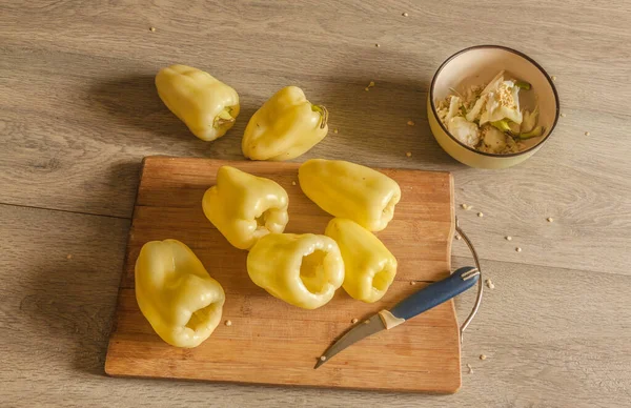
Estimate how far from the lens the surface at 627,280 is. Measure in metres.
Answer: 0.922 meters.
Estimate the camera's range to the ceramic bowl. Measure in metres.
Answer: 0.962 meters.
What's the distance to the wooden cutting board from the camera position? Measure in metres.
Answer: 0.867 meters.
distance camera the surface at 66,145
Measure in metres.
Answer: 0.947 meters.
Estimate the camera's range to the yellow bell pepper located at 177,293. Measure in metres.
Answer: 0.823 meters.
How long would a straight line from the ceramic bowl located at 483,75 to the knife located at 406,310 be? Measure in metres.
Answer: 0.260 meters.
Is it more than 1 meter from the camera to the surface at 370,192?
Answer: No.
